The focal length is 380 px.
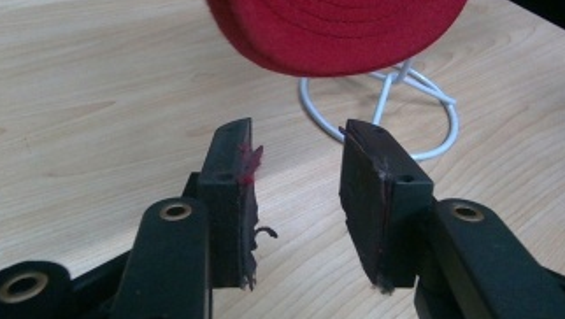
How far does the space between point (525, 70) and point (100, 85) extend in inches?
16.86

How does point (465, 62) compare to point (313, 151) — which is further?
point (465, 62)

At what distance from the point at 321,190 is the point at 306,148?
1.51 inches

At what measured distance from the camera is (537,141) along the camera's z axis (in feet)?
1.110

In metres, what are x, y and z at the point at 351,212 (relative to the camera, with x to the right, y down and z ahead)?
(0.018, 0.014, 0.101)

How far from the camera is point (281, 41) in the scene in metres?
0.119

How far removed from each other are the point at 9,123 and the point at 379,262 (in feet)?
0.863

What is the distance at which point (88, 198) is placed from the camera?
0.721 feet

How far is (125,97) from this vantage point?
281 mm

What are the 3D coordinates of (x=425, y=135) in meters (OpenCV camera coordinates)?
(0.116, -0.020, 0.314)

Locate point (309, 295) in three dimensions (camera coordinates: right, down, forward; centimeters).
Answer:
(1.4, 7.2, 20.7)

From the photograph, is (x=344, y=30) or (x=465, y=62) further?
(x=465, y=62)

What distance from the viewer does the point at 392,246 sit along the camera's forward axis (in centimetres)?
8.3

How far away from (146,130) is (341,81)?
17.7 centimetres

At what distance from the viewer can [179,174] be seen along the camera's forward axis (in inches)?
9.59

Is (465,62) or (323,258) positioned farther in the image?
(465,62)

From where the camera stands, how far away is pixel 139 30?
343 millimetres

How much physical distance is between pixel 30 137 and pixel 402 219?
0.250 metres

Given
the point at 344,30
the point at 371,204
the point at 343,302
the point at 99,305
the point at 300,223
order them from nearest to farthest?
the point at 99,305 < the point at 371,204 < the point at 344,30 < the point at 343,302 < the point at 300,223

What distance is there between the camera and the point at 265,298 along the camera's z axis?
0.202 meters

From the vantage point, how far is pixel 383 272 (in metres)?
0.086

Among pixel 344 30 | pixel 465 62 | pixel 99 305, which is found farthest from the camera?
pixel 465 62

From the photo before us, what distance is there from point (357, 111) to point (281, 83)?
0.068 metres
